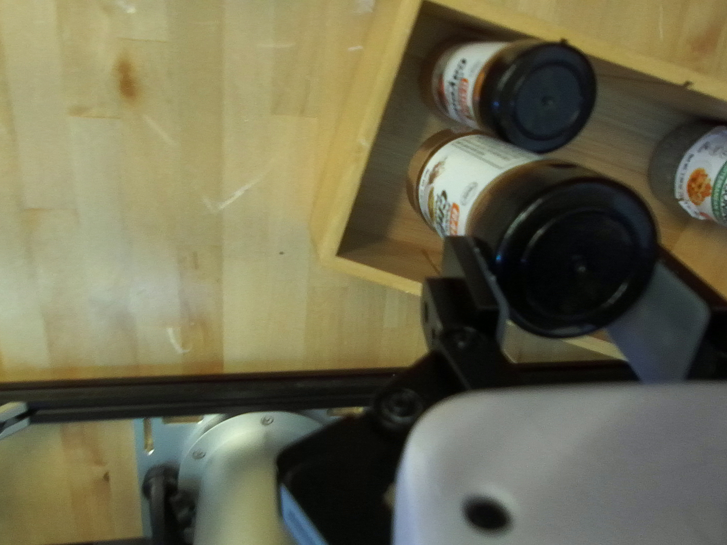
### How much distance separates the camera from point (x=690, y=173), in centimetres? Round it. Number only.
33

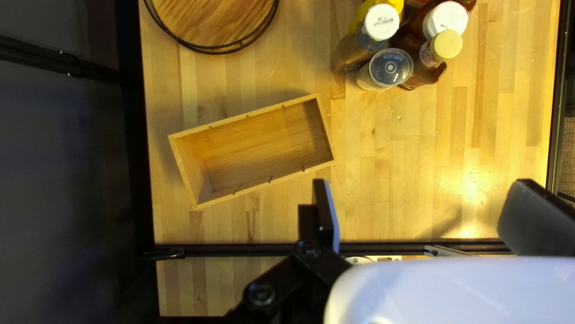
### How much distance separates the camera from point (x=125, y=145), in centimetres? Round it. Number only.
79

